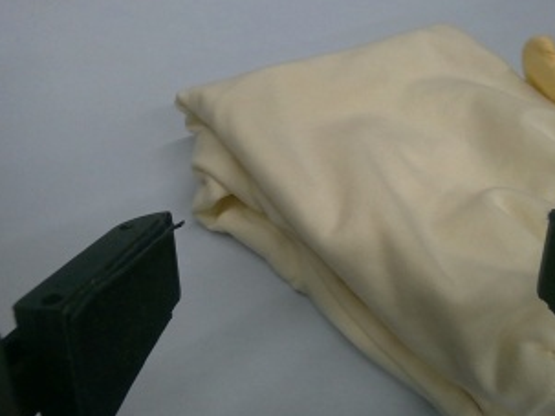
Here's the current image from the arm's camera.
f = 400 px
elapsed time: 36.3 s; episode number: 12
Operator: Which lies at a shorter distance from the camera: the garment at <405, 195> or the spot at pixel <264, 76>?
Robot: the garment at <405, 195>
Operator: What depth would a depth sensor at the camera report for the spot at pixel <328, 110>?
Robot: That's 6.9 in.
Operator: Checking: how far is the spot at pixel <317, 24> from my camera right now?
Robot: Maybe 9.8 in.
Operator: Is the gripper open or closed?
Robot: The gripper is open, with its jaws spread wide apart.
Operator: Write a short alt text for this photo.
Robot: A folded cream-colored cloth lies on a pale surface between the dark jaws of a gripper.
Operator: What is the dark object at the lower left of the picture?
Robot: A gripper finger
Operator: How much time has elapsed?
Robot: The elapsed time is 36.3 s.
